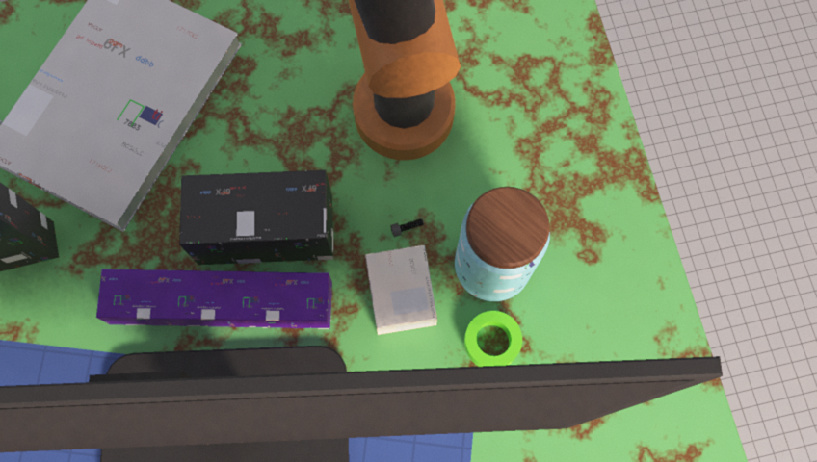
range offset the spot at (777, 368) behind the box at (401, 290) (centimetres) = 96.1
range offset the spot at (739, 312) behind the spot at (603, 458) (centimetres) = 99.9
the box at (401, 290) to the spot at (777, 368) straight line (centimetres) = 123.6
